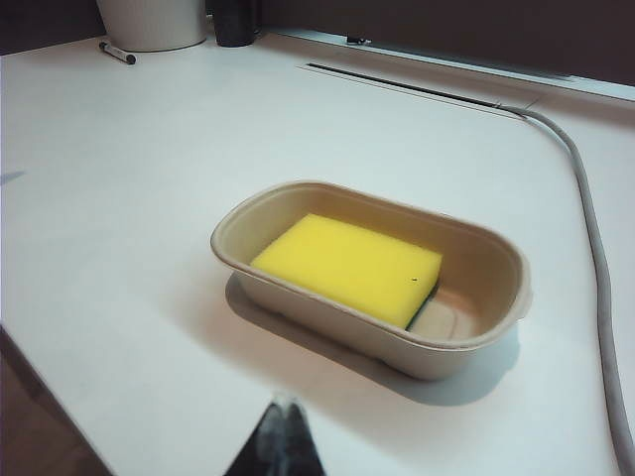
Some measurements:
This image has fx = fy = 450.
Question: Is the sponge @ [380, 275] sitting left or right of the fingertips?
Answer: right

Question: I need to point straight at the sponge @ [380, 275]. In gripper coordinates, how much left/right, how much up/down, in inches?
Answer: right 1.6 inches; down 3.1 inches

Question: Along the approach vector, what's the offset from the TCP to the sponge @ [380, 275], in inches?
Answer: approx. 6.1 inches

